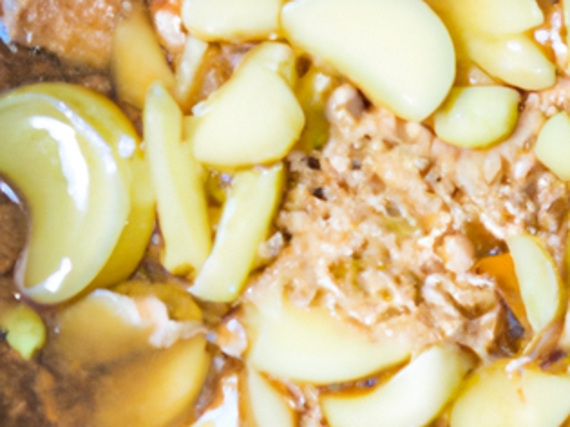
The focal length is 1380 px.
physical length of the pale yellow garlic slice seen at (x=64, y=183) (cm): 3.2
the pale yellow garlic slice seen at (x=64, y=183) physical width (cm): 1.9
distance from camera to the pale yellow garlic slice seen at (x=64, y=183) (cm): 20.3
